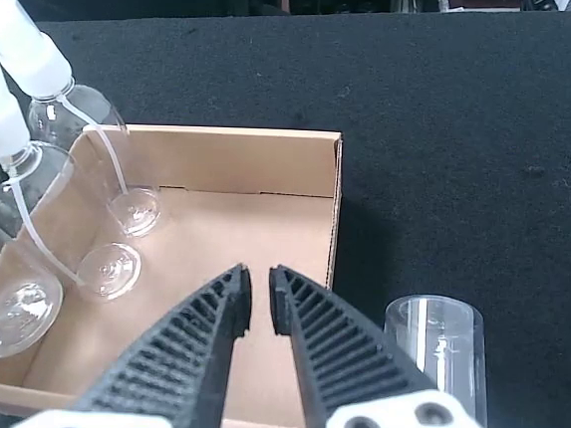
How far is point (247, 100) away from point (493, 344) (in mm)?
221

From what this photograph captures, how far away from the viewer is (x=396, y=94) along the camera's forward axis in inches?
12.36

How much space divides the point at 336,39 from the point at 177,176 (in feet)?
0.57

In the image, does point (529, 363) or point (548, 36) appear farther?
point (548, 36)

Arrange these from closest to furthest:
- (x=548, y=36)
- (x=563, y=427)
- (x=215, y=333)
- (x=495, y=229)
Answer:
1. (x=215, y=333)
2. (x=563, y=427)
3. (x=495, y=229)
4. (x=548, y=36)

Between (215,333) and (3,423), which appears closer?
(215,333)

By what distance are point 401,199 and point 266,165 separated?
82 mm

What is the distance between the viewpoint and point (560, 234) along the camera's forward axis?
0.24 meters

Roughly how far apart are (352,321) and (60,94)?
0.559ft

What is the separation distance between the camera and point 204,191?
284 mm

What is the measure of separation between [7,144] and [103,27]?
258mm

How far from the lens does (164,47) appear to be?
0.36m

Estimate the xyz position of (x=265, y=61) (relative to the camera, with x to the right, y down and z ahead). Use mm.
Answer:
(-15, -119, 348)

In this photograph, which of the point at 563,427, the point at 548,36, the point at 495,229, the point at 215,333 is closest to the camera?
the point at 215,333

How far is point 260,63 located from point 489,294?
9.12 inches

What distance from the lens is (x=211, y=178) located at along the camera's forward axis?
0.27m

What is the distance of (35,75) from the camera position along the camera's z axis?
0.616 ft

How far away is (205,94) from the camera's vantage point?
33.2 cm

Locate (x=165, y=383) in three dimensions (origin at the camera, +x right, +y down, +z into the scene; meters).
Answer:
(-0.023, 0.033, 0.088)

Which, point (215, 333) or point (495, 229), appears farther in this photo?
point (495, 229)

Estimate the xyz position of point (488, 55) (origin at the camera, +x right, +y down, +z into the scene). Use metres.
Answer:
(0.147, -0.115, 0.325)

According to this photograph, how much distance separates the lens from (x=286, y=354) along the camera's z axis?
8.68 inches

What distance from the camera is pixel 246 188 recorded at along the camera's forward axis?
27.5 cm
